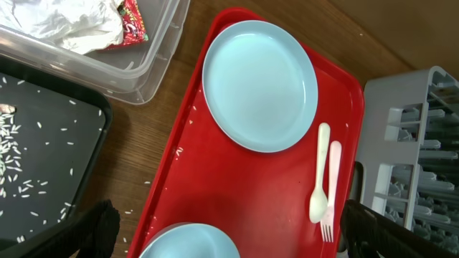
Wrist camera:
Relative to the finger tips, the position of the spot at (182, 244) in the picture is lower.
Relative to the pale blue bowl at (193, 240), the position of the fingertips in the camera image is higher.
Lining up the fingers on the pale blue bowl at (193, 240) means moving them 0.041 meters left and 0.161 meters down.
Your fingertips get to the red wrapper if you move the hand 0.103 meters left, 0.053 meters up and 0.207 meters forward.
